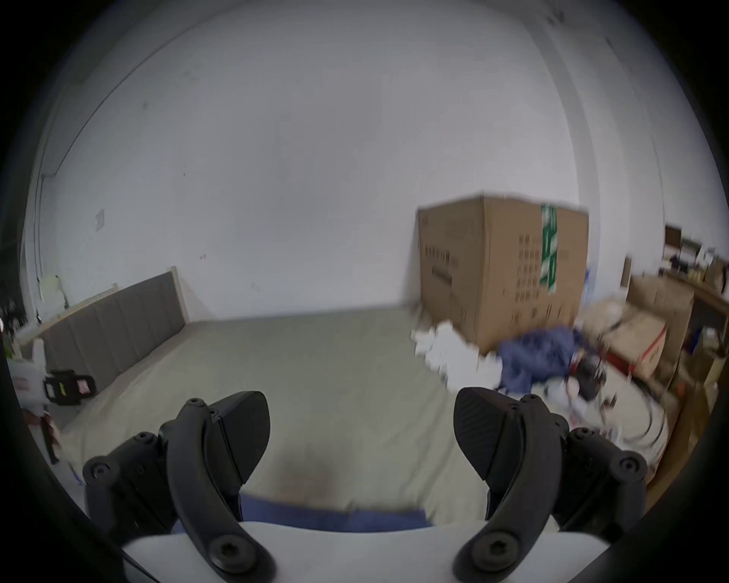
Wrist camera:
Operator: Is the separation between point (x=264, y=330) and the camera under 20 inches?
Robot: nope
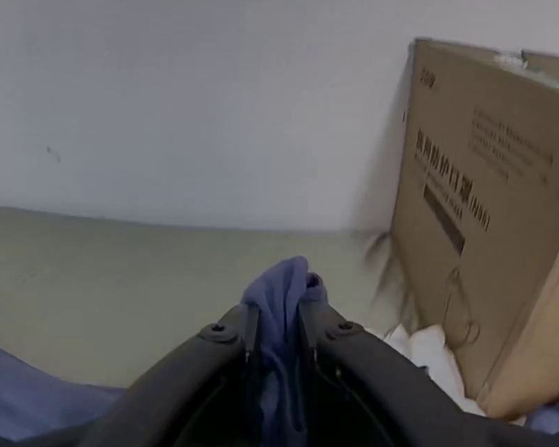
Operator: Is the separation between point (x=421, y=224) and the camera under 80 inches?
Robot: yep
